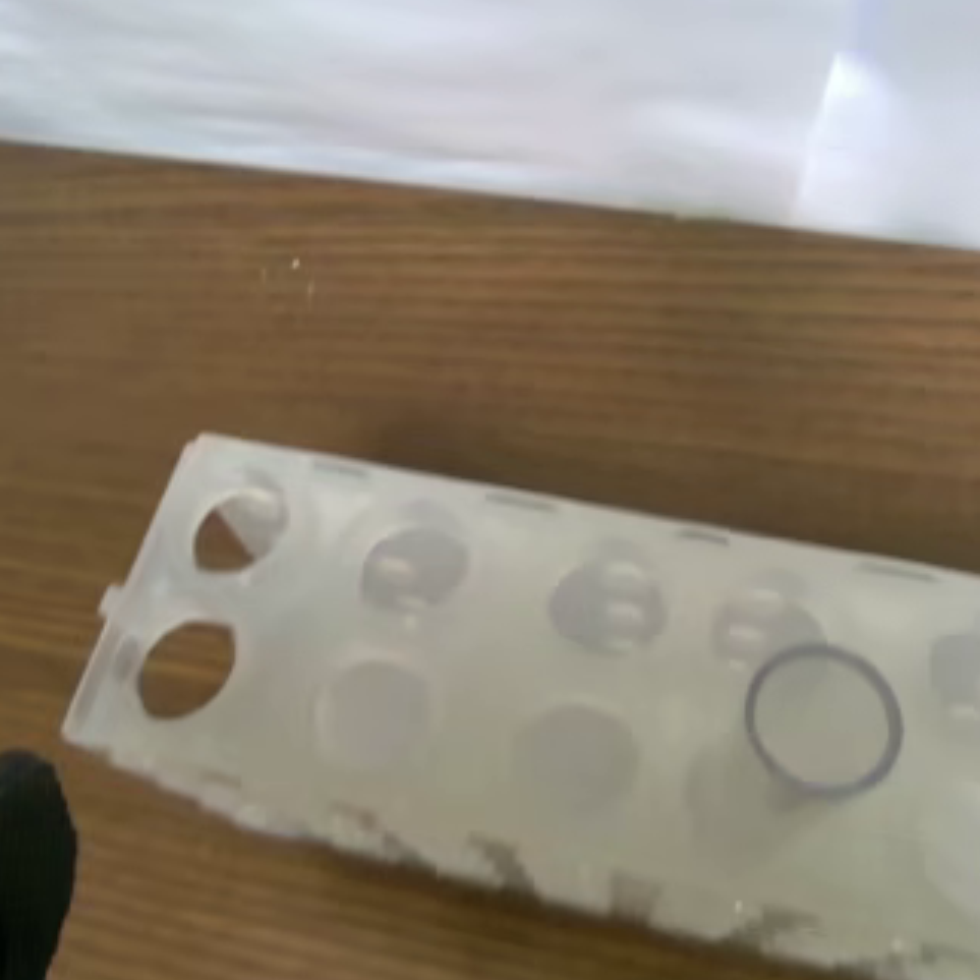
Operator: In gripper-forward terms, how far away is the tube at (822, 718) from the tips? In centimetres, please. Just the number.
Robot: 4
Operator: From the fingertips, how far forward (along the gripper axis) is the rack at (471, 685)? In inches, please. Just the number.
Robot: 2
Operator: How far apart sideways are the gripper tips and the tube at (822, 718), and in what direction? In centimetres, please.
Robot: right 4
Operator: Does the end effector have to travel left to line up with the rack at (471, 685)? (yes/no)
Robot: yes
